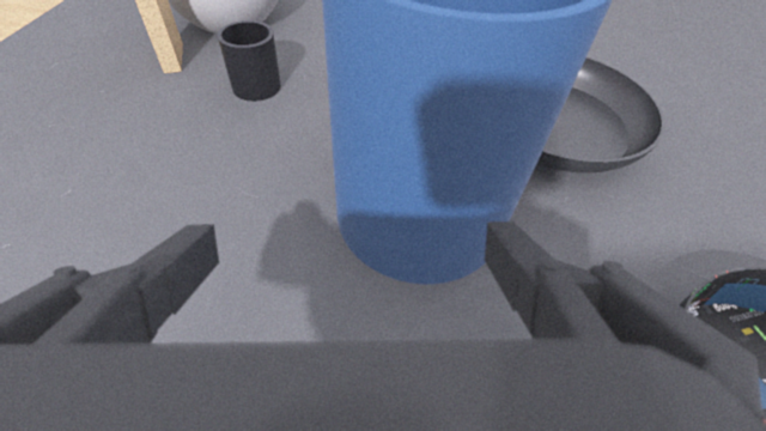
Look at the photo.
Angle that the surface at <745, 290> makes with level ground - 86°
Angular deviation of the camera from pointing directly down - 39°
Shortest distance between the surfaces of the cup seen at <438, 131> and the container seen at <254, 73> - 10cm
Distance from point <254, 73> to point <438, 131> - 19cm
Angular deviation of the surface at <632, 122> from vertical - 46°
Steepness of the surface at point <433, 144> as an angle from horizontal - 89°
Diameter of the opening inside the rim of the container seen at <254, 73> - 3cm
